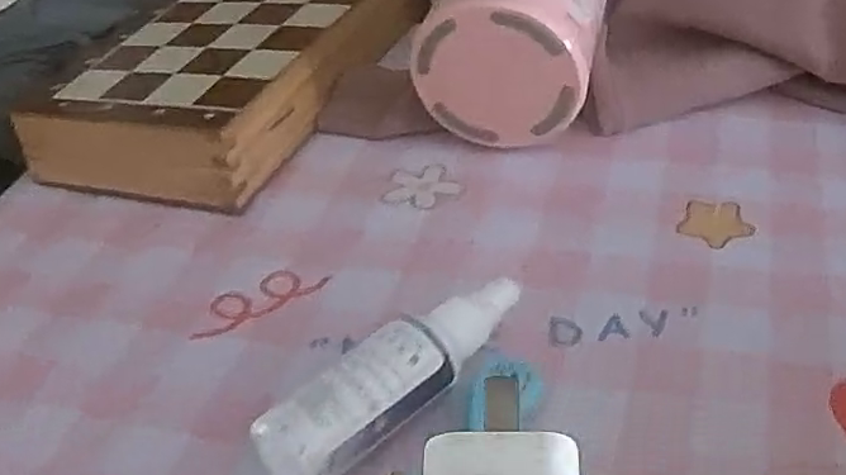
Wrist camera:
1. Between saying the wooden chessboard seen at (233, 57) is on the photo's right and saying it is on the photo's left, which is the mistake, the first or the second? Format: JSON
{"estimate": "the first"}
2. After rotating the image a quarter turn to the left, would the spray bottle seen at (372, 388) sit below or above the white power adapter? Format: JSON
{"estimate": "below"}
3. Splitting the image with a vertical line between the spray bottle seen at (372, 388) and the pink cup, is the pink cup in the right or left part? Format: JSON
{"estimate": "right"}
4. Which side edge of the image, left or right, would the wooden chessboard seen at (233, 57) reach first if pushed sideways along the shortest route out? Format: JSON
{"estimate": "left"}
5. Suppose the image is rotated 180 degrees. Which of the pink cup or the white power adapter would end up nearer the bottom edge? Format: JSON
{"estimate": "the pink cup"}
